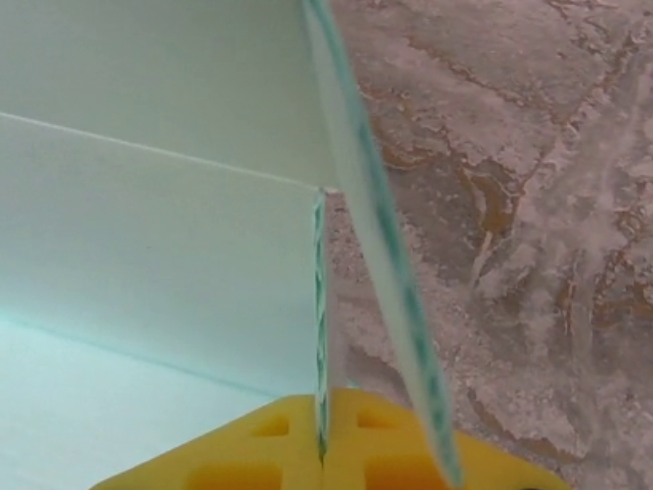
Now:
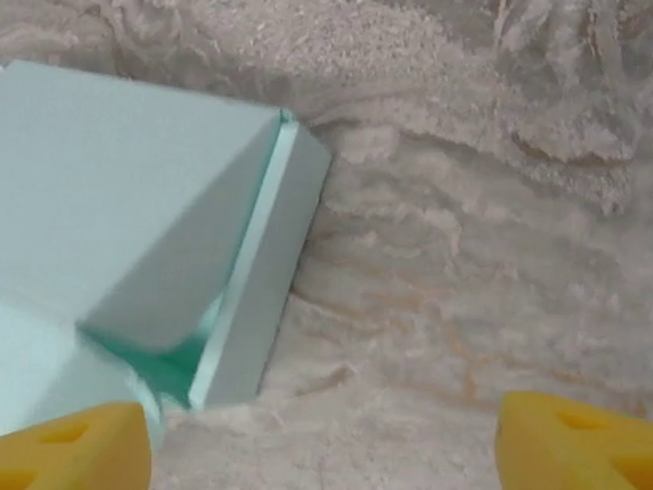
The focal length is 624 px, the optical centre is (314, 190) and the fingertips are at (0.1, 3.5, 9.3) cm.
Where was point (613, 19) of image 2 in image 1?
[590, 300]
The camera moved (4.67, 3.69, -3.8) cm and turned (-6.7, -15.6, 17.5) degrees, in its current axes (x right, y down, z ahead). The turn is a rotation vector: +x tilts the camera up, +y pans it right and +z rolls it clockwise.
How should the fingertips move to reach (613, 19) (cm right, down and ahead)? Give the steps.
In image 1: (590, 300)
Lens distortion: small
With the camera's turn undone = (590, 300) rotated by (6.7, 15.6, -17.5) degrees = (836, 108)
Parallax in x = 836 - 613 = 223 px
Pixels from centre = 836 - 314 = 522 px
Depth = (focal length × move right - pixels from centre × move ahead) / parallax = (624 × 4.67 - 522 × (-3.8)) / 223 = (2914.08 - (-1983.6)) / 223 = 4897.68 / 223 = 22.0 cm
Right of the camera = (x - centre x) × depth / focal length = (613 - 314) × 22.0 / 624 = 10.5 cm
Down from the camera = (y - centre y) × depth / focal length = (19 - 190) × 22.0 / 624 = -6.0 cm
From the fingertips = (right, down, depth) - fingertips = (10.5, -6.0, 22.0) - (0.1, 3.5, 9.3) = (10.4, -9.5, 12.7) cm
Would closing now pinch that exact spot? no
